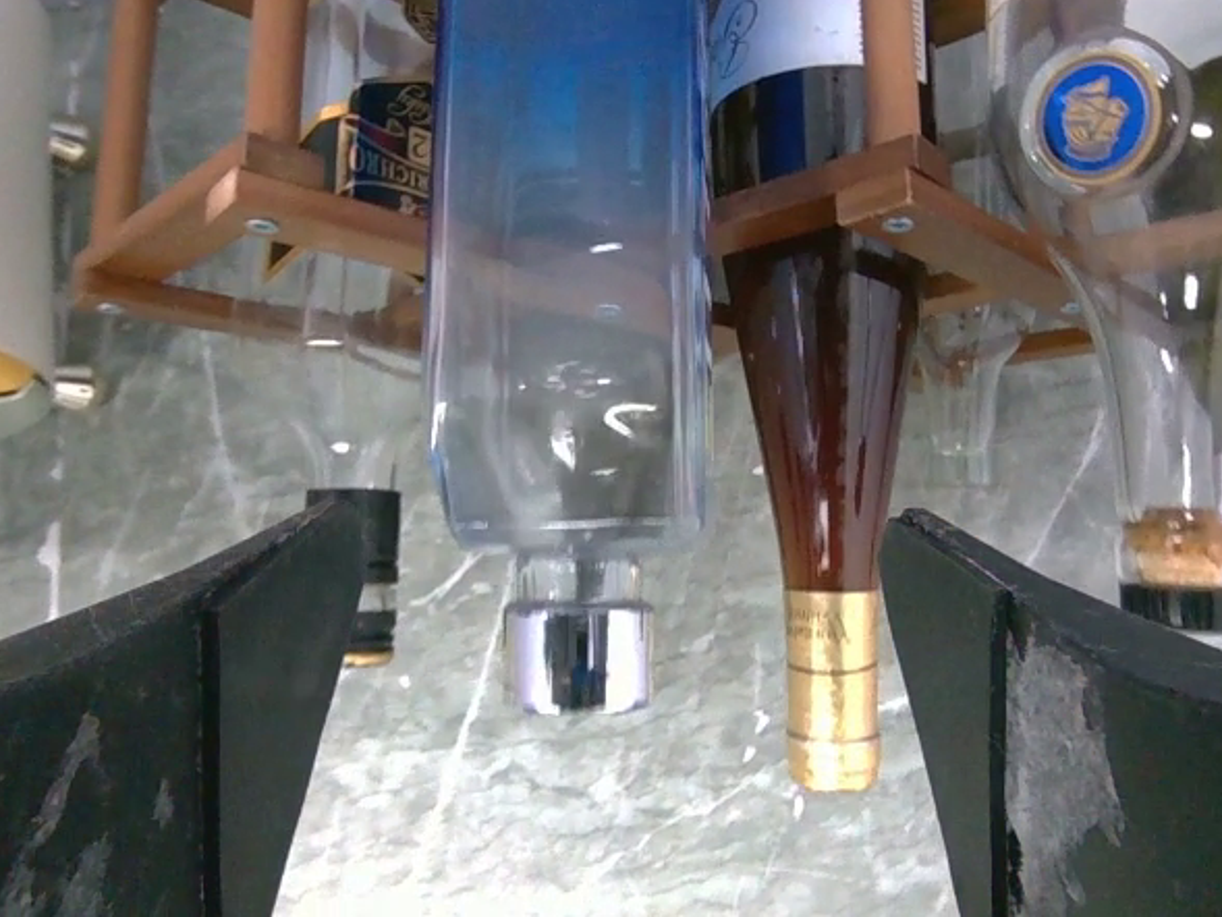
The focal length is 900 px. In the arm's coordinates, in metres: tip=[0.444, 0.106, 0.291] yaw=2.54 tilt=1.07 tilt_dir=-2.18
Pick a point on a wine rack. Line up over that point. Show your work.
Wine rack: at (252, 191)
Going straight down, the gripper lands at: (625, 541)
Gap right in the image ≈ -0.087 m
Gap up in the image ≈ 0.080 m
Image right, in the arm's axes = (cos(yaw), sin(yaw)) = (cos(2.54), sin(2.54)) = (-0.824, 0.566)
Image up, in the arm's axes = (-sin(yaw), cos(yaw)) = (-0.566, -0.824)
Move = gap right * image right + gap up * image up = -0.087 * (-0.824, 0.566) + 0.080 * (-0.566, -0.824) = (0.026, -0.115) m
Goal = tip + move = (0.444, 0.106) + (0.026, -0.115) = (0.470, -0.009) m
Distance to move = sqrt(0.026^2 + (-0.115)^2) = 0.118 m
Lined up to begin with (within 0.02 m)? 0.118 >= 0.02, so no
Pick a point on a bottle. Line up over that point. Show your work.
Bottle: at (569, 351)
Going straight down, the gripper lands at: (625, 541)
Gap right in the image ≈ -0.011 m
Gap up in the image ≈ 0.040 m
Image right, in the arm's axes = (cos(yaw), sin(yaw)) = (cos(2.54), sin(2.54)) = (-0.824, 0.566)
Image up, in the arm's axes = (-sin(yaw), cos(yaw)) = (-0.566, -0.824)
Move = gap right * image right + gap up * image up = -0.011 * (-0.824, 0.566) + 0.040 * (-0.566, -0.824) = (-0.014, -0.039) m
Goal = tip + move = (0.444, 0.106) + (-0.014, -0.039) = (0.430, 0.067) m
Distance to move = sqrt((-0.014)^2 + (-0.039)^2) = 0.041 m
Lined up to begin with (within 0.02 m)? 0.041 >= 0.02, so no
